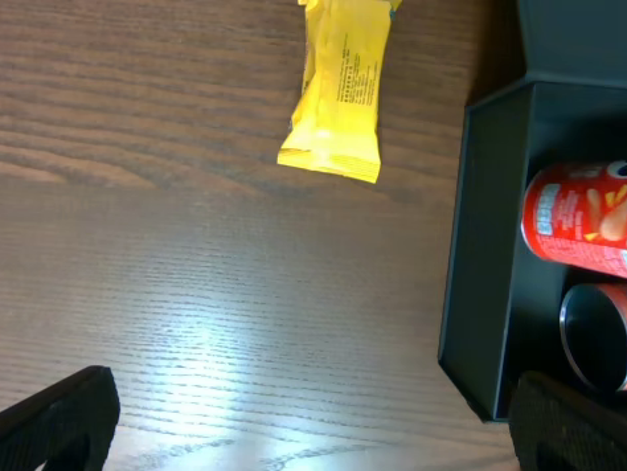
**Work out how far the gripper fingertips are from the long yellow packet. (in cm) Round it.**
19 cm

